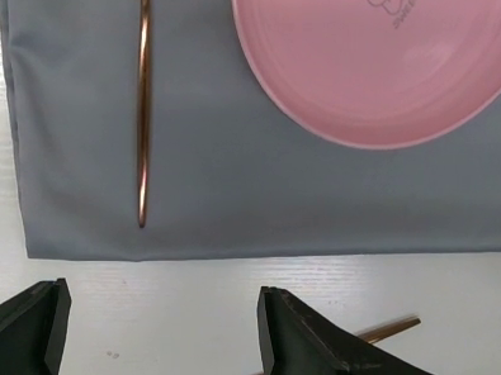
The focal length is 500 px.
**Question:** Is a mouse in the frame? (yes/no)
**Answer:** No.

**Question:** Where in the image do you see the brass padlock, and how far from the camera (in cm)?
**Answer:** Can't see any brass padlock.

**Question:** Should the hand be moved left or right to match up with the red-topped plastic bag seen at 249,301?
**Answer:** Not in this picture.

